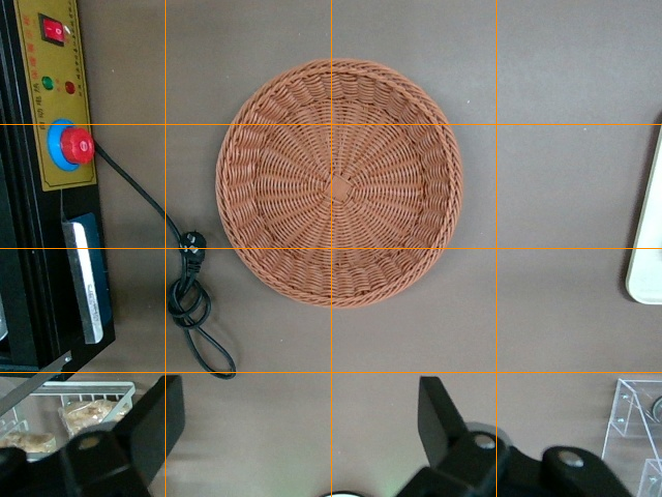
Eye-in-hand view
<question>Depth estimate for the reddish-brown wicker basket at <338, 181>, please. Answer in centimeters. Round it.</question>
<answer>51 centimetres.</answer>
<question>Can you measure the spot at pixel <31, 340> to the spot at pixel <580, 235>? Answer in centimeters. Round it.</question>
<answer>70 centimetres.</answer>
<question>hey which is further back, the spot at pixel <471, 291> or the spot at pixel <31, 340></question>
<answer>The spot at pixel <471, 291>.</answer>
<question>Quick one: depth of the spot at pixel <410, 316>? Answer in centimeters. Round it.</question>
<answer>58 centimetres.</answer>
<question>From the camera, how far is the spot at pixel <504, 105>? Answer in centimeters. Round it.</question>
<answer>50 centimetres.</answer>
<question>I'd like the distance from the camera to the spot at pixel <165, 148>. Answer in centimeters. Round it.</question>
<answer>53 centimetres.</answer>
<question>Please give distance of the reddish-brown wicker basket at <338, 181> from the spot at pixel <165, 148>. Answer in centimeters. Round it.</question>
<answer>23 centimetres.</answer>
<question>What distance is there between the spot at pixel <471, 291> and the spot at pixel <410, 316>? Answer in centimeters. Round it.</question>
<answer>9 centimetres.</answer>
